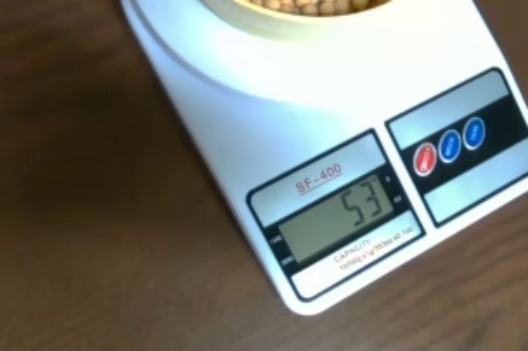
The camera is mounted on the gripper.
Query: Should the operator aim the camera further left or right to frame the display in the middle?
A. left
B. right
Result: B
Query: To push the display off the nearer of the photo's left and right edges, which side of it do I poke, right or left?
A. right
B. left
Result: B
